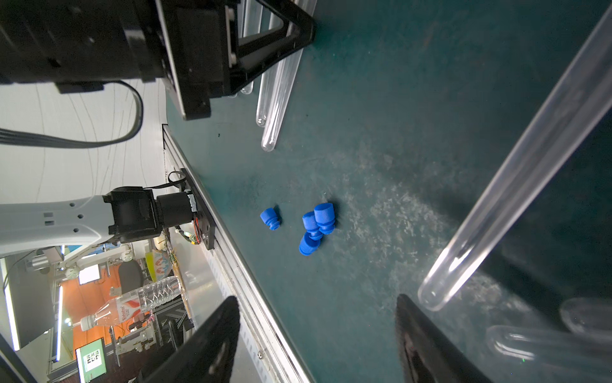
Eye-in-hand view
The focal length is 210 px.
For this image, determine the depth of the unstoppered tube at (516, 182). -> 0.094 m
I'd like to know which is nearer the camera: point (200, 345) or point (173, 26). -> point (200, 345)
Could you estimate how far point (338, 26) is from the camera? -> 0.149 m
